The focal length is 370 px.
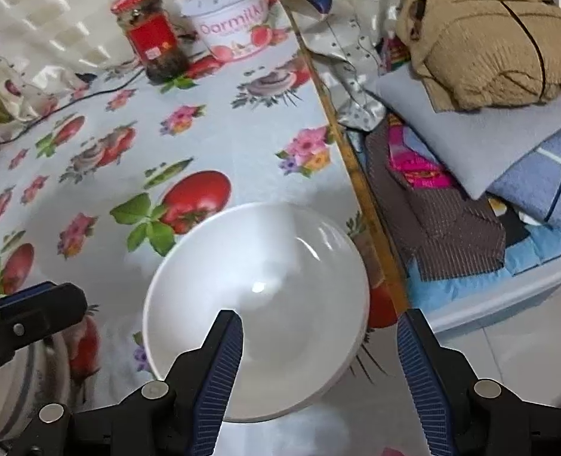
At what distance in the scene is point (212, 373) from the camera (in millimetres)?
88

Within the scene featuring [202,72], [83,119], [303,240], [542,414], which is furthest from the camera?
[83,119]

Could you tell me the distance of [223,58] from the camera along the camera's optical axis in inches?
16.98

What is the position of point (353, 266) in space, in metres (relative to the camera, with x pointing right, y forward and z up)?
(0.032, 0.158, -0.017)

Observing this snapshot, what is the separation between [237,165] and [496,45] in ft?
1.174

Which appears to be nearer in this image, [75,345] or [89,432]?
[89,432]

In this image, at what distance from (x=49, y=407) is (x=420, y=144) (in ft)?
1.847

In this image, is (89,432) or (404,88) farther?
(404,88)

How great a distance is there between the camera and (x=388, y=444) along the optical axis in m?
0.157

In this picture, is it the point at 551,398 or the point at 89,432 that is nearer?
the point at 89,432

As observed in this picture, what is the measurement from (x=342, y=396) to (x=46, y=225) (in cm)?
36.4

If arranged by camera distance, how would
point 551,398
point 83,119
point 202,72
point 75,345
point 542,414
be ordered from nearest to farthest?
point 542,414, point 75,345, point 202,72, point 83,119, point 551,398

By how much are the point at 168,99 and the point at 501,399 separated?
0.453 meters

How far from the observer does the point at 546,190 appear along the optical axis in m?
0.429

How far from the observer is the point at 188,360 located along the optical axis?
9.2 cm

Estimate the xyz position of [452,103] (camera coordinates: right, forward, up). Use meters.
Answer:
(0.240, 0.457, 0.177)

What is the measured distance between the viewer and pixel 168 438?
0.222 ft

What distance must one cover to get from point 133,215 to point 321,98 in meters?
0.200

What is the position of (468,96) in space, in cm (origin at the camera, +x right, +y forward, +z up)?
(23.5, 40.1, 16.7)

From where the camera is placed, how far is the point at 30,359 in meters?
0.183

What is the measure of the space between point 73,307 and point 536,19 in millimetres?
601

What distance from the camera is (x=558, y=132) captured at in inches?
16.29

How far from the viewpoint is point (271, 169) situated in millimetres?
293
